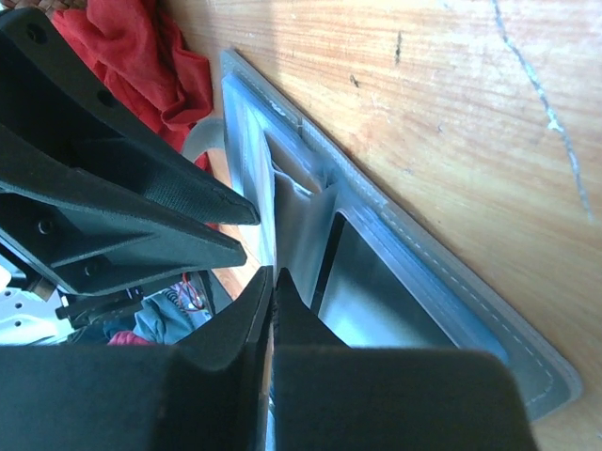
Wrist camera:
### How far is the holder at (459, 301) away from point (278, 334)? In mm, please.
44 mm

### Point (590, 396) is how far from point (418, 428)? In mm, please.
74 mm

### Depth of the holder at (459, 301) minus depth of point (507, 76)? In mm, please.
27 mm

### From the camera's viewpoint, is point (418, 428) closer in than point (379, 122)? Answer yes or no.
yes

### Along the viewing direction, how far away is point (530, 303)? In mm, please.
86 mm

